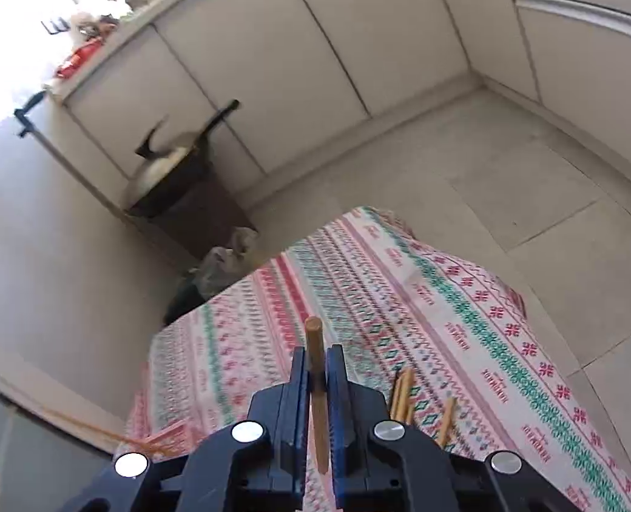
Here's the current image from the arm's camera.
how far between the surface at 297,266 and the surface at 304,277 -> The surface at 304,277 lies at a distance from the surface at 297,266 of about 32 millimetres.
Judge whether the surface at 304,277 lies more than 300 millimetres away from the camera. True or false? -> true
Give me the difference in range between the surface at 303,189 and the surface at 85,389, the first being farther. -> The camera's distance to the surface at 303,189 is greater than its distance to the surface at 85,389 by 616 millimetres.
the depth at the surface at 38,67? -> Along the camera's viewing axis, the surface at 38,67 is 880 millimetres out.
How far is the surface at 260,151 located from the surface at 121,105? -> As the crow flies, the surface at 260,151 to the surface at 121,105 is 493 millimetres.
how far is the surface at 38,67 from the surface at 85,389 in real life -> The distance of the surface at 85,389 from the surface at 38,67 is about 1051 millimetres.
